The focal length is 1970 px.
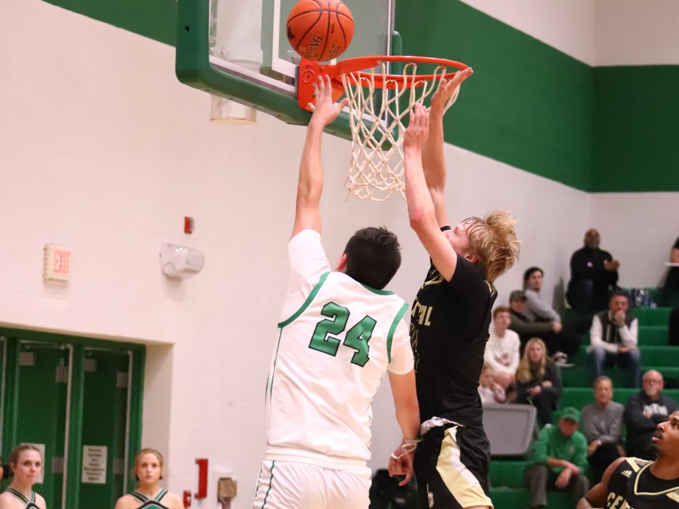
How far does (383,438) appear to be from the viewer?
21.7 meters

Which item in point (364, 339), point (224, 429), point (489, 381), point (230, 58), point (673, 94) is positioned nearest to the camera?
point (364, 339)

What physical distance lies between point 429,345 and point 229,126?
10250 mm

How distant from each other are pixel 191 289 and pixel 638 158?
1274 cm

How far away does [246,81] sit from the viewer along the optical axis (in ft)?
36.6

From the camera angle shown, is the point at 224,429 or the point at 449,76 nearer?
the point at 449,76

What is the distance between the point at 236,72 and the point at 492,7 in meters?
14.8

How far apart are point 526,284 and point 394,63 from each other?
526 inches

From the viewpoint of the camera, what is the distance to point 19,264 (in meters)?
15.4

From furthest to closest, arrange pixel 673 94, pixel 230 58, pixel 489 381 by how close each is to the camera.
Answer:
pixel 673 94, pixel 489 381, pixel 230 58

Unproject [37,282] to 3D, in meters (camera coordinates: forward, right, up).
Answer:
(15.64, -2.40, -0.22)

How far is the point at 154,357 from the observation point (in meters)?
17.9

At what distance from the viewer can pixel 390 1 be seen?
13909mm

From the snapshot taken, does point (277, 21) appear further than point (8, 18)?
No

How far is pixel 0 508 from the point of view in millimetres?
14365

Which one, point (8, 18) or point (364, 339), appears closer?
point (364, 339)

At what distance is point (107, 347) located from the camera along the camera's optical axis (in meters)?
17.5

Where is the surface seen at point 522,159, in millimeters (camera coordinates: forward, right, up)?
(26554, 2464, 1275)

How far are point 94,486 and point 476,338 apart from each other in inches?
362

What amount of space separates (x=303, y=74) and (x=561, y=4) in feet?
57.3

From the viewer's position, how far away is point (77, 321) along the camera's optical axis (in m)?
16.3

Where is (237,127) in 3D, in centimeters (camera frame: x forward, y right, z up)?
(1920, -99, 124)

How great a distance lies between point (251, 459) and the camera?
1902 cm
